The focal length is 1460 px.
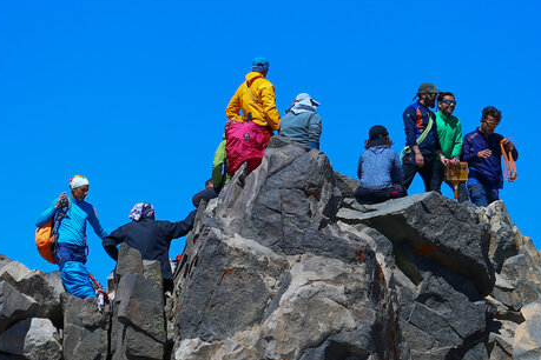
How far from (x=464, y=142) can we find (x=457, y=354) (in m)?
5.12

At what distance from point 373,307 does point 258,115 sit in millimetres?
5803

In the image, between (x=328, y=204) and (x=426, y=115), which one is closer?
(x=328, y=204)

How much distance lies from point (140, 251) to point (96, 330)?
1547 mm

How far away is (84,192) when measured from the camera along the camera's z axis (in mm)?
26230

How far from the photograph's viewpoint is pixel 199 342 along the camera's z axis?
68.4 ft

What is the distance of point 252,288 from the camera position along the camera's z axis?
2117cm

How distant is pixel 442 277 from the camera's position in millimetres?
25082

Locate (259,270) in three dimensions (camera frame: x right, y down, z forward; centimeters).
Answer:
(-15, 132, 2127)

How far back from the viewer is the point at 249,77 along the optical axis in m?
25.9

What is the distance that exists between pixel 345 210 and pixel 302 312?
19.2ft

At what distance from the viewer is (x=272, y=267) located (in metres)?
21.3

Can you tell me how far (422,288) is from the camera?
24.9m

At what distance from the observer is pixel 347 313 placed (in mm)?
20040

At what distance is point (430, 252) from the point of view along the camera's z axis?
25181 mm

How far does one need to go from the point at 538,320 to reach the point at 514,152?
452 cm

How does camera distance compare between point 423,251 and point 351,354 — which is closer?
point 351,354

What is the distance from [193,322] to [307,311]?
6.53ft

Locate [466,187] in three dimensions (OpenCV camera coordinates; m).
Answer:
(3.73, 0.15, 27.77)

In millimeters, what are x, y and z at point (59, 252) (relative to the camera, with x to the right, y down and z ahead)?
(-3773, 1297, 26033)
